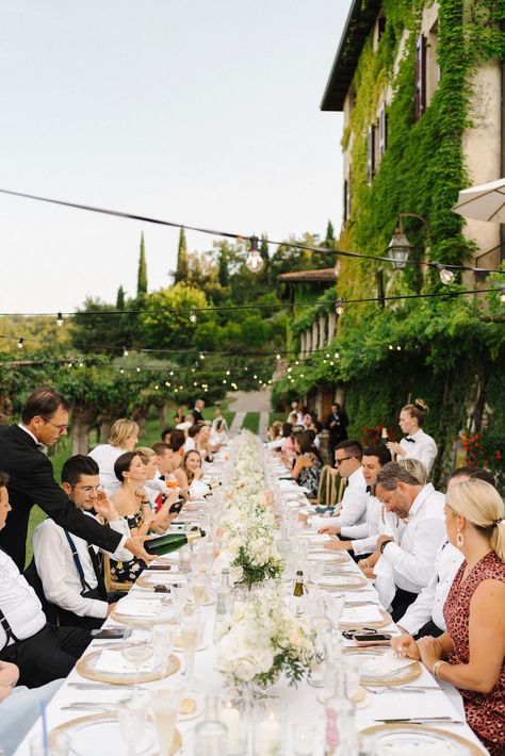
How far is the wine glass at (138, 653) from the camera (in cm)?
240.0
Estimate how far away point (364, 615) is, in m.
3.19
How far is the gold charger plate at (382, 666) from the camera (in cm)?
249.7
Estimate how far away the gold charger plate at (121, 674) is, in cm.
242.8
